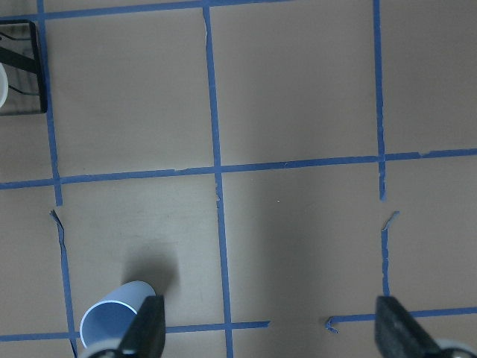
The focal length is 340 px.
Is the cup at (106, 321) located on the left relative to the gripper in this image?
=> Yes.
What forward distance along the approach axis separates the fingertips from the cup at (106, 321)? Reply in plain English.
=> Looking down the gripper's axis, the fingertips are behind the cup at (106, 321) by 29.6 cm.
